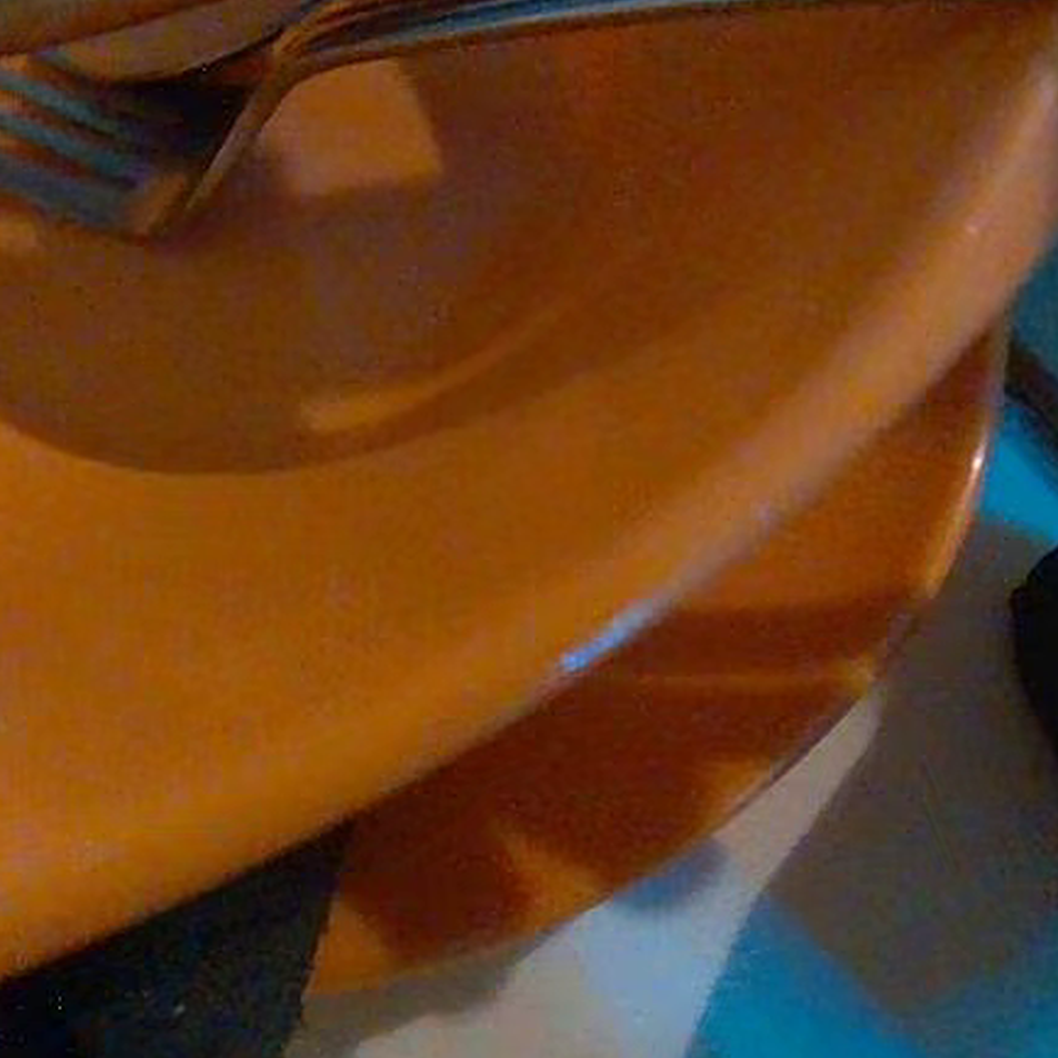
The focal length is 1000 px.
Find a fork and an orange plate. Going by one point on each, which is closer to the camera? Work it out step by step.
Fork: at (120, 160), depth ≈ 11.7 cm
Orange plate: at (604, 783), depth ≈ 8.7 cm
Compare the depths: 8.7 < 11.7
Closer to the camera: orange plate
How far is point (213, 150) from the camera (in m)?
0.12
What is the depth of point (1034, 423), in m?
0.12
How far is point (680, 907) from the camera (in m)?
0.09
